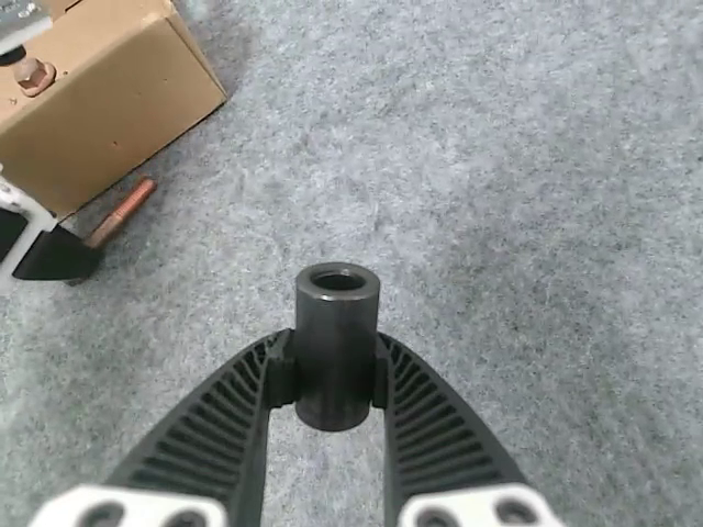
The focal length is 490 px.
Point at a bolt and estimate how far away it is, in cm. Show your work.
Pixel: (121, 212)
Endpoints: (91, 246), (152, 180)
Apparent size = sqrt((152 - 91)^2 + (246 - 180)^2) = 90 px
Actual size: about 5.1 cm
Depth = focal length * actual size / apparent size = 490 * 5.1 / 90 = 27.8 cm
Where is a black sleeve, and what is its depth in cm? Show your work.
Pixel: (336, 329)
Endpoints: (330, 430), (339, 263)
Apparent size = sqrt((339 - 330)^2 + (430 - 263)^2) = 167 px
Actual size: about 4.3 cm
Depth = focal length * actual size / apparent size = 490 * 4.3 / 167 = 12.6 cm
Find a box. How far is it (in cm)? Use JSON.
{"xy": [99, 121], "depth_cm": 27.0}
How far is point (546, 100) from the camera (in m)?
0.252
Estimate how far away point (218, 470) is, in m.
0.085
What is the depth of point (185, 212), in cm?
28.6
